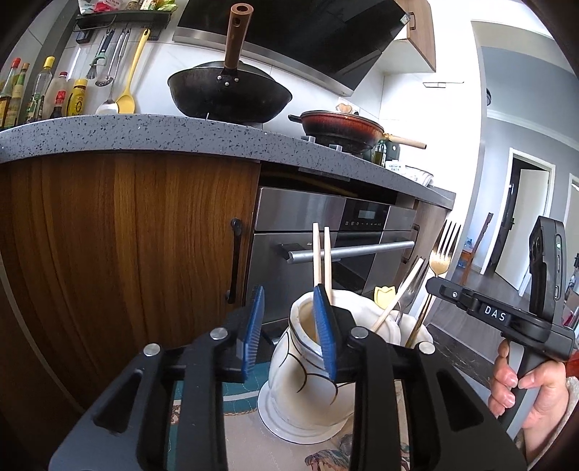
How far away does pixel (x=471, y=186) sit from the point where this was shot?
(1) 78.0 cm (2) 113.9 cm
1
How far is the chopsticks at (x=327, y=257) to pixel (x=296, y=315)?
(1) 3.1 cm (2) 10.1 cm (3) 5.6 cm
3
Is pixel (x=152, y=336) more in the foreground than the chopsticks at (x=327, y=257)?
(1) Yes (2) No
2
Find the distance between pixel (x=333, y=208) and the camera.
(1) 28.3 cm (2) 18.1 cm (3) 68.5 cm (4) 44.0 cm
4
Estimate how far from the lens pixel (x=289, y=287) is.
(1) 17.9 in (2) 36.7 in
1
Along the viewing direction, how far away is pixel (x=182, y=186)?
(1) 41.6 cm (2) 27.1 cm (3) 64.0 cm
2
